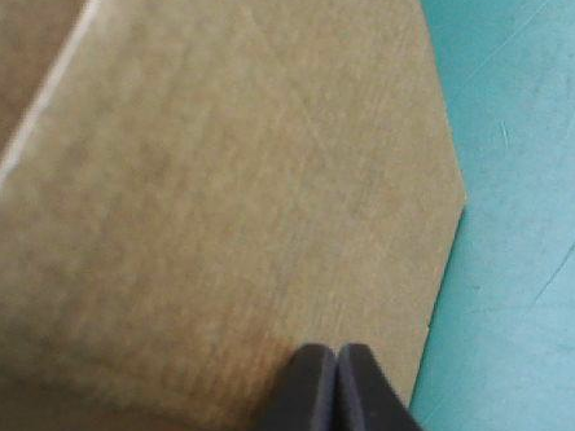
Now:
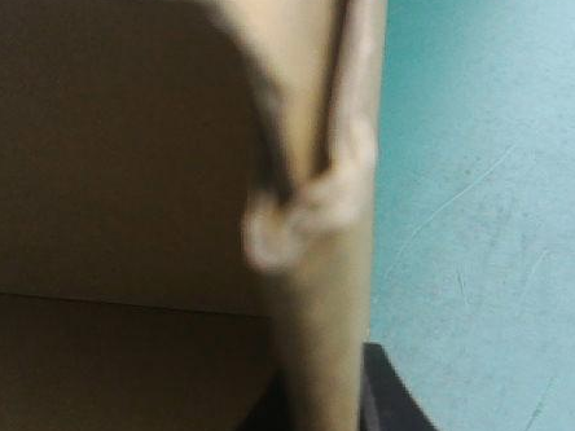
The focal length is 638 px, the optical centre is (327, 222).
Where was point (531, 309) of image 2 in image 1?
[573, 151]
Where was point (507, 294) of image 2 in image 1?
[548, 139]
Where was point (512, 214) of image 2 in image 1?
[557, 56]
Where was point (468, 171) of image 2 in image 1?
[512, 17]
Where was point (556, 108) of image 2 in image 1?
out of view
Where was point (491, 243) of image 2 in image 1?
[534, 90]
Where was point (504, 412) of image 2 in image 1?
[542, 249]
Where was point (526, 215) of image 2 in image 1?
[572, 55]
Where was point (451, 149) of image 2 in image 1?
out of view
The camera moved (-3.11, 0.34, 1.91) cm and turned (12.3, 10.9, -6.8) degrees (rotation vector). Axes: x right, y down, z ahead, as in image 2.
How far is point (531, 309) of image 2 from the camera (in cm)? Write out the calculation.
In image 1: (573, 151)
Lens distortion: small
Without the rotation = (573, 151) rotated by (-12.3, -10.9, 6.8) degrees = (440, 310)
Parallax in x = 440 - 531 = -91 px
Pixels from centre = 440 - 327 = 113 px
Depth = (focal length * move right - pixels from centre * move ahead) / parallax = (638 * (-3.11) - 113 * 1.91) / (-91) = (-1984.18 - 215.83) / (-91) = -2200.01 / (-91) = 24.2 cm
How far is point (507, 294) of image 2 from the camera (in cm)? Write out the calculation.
In image 1: (548, 139)
Lens distortion: small
Without the rotation = (548, 139) rotated by (-12.3, -10.9, 6.8) degrees = (419, 296)
Parallax in x = 419 - 507 = -88 px
Pixels from centre = 419 - 327 = 92 px
Depth = (focal length * move right - pixels from centre * move ahead) / parallax = (638 * (-3.11) - 92 * 1.91) / (-88) = (-1984.18 - 175.72) / (-88) = -2159.9 / (-88) = 24.5 cm
